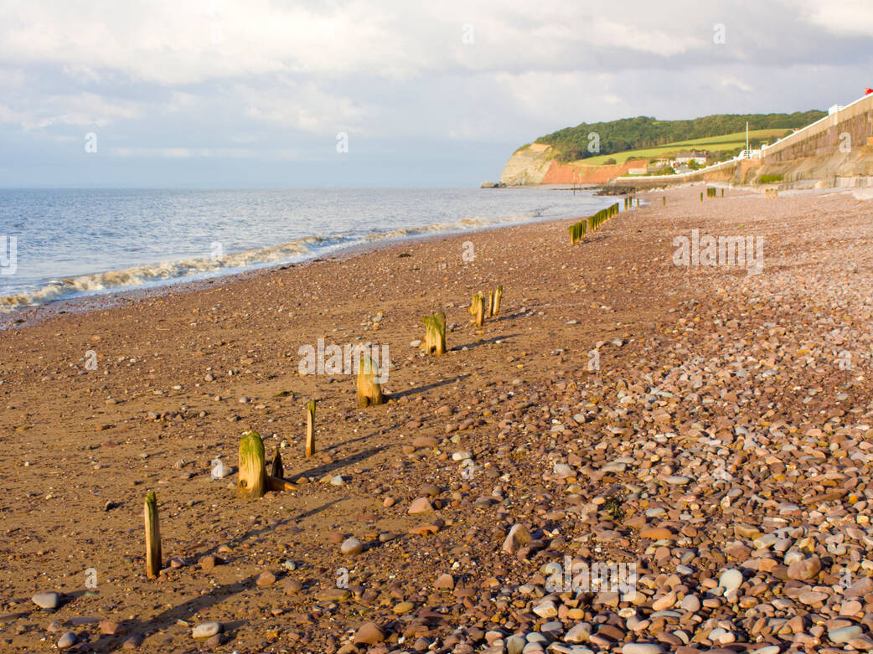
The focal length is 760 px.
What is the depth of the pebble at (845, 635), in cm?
444.9
